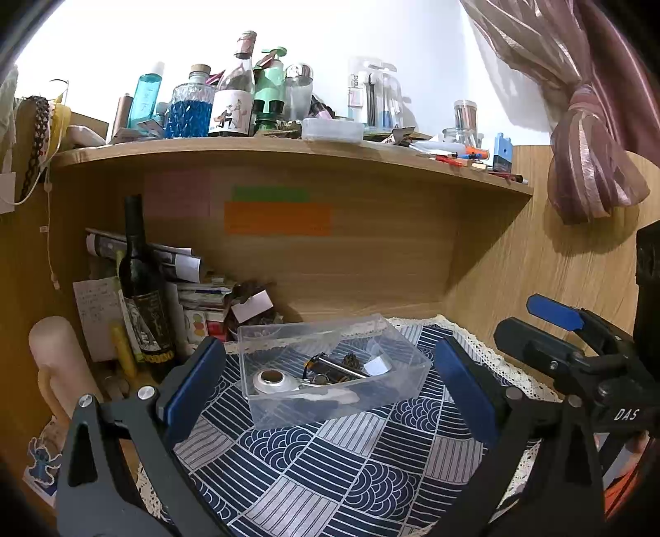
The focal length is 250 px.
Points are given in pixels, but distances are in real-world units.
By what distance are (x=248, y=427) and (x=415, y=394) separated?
25.1cm

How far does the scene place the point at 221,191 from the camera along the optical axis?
0.42m

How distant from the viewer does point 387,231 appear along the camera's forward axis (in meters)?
0.53

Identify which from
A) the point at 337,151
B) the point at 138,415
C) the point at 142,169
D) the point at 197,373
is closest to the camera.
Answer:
the point at 138,415

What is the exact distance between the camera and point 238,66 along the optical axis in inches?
9.18

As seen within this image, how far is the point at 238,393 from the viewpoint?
0.32 m

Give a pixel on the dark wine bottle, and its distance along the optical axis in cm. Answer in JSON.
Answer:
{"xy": [142, 284], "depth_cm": 26.8}

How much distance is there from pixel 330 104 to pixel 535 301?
48.1cm

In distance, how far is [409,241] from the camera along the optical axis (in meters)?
0.54

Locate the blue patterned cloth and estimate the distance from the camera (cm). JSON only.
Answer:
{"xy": [330, 463], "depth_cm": 23.4}

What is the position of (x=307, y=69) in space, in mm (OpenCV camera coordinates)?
(-35, -303, 300)

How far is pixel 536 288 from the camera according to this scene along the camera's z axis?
33.6 centimetres

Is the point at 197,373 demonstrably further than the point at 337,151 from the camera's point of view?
No

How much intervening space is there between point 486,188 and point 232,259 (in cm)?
50.1

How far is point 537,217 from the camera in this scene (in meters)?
0.33

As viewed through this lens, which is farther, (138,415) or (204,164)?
(204,164)

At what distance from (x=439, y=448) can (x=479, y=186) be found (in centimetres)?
41.7

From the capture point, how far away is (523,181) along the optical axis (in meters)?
0.33

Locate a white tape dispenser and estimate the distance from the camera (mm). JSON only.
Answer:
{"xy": [274, 380], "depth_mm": 319}

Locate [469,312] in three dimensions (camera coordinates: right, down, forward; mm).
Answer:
(318, 103, 512)
